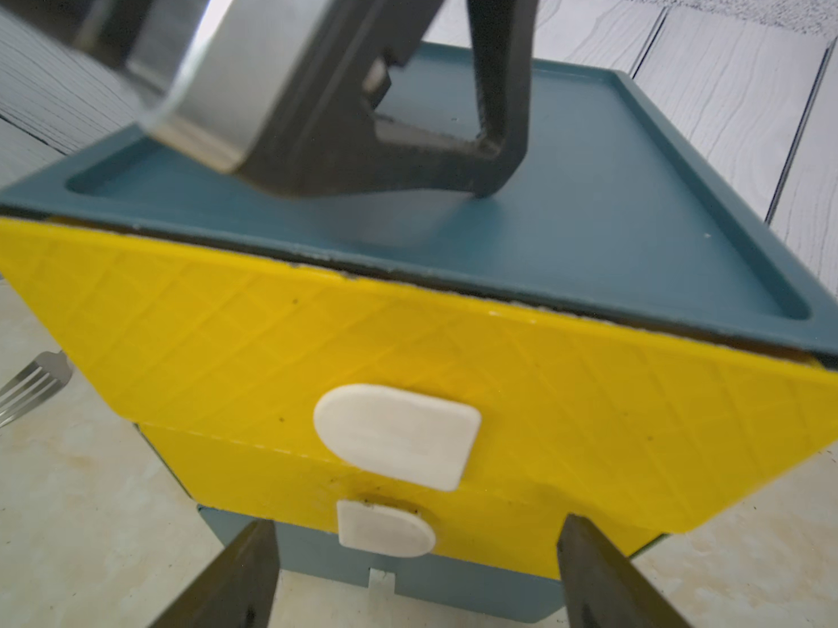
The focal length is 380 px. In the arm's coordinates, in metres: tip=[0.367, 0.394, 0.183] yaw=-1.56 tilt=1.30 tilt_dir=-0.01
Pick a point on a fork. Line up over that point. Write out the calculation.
Fork: at (45, 376)
Spot straight below the gripper: below the picture
Gap right in the picture ≈ -0.279 m
Gap up in the picture ≈ 0.145 m
Picture right, in the arm's axes = (cos(yaw), sin(yaw)) = (cos(-1.56), sin(-1.56)) = (0.011, -1.000)
Picture up, in the arm's axes = (-sin(yaw), cos(yaw)) = (1.000, 0.011)
Move = gap right × picture right + gap up × picture up = -0.279 × (0.011, -1.000) + 0.145 × (1.000, 0.011) = (0.142, 0.281) m
New position = tip + move = (0.367, 0.394) + (0.142, 0.281) = (0.509, 0.675) m
Length of the move = √(0.142² + 0.281²) = 0.315 m
Lined up before the move (within 0.02 m)? 0.315 ≥ 0.02, so no
